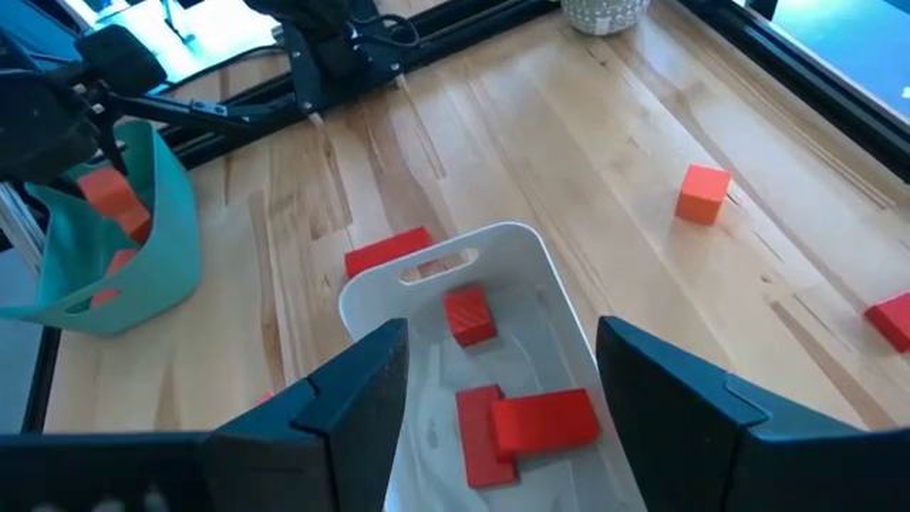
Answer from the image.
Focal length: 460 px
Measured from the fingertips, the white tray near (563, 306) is 180 millimetres away.
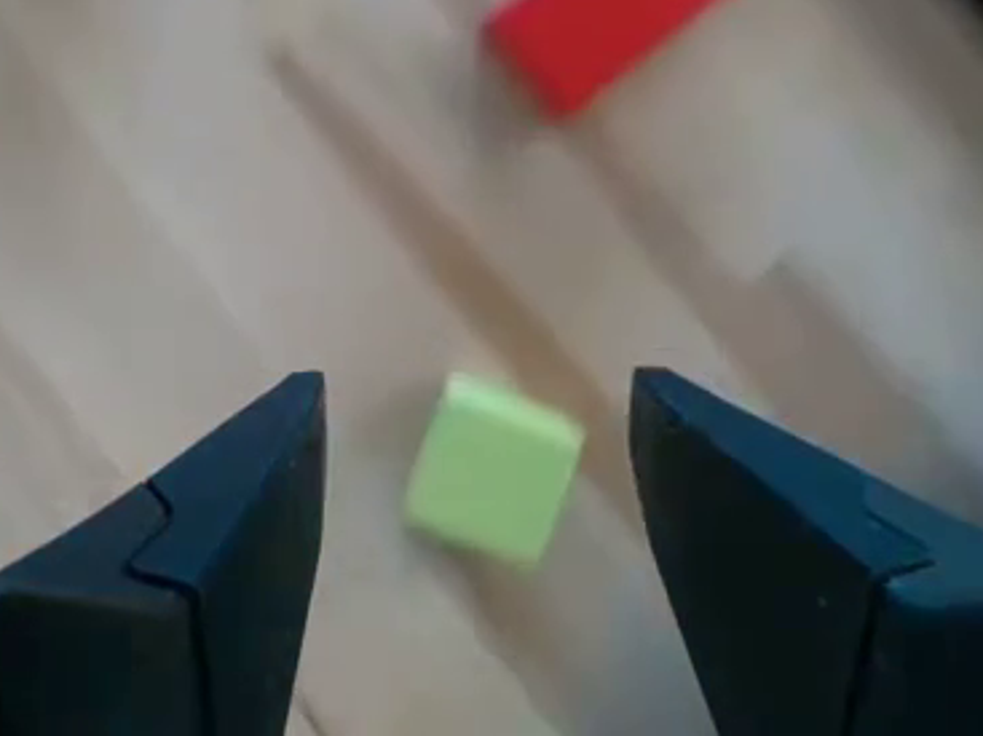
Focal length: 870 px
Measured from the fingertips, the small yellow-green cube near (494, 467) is 79 millimetres away.
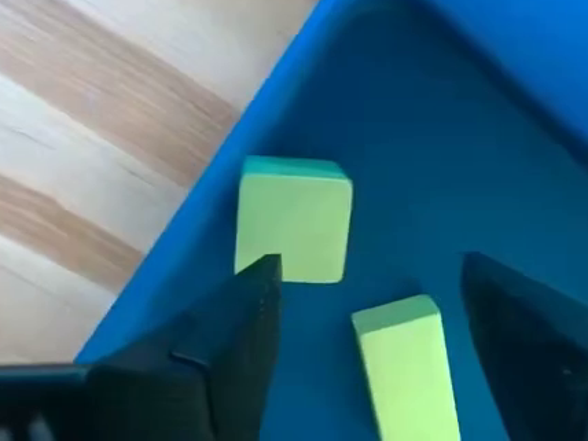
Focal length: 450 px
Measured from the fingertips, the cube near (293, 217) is 26 millimetres away.
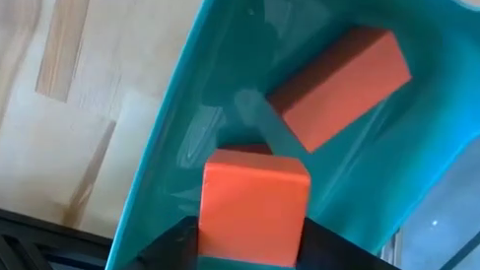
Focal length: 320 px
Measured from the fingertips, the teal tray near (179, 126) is 93 millimetres away.
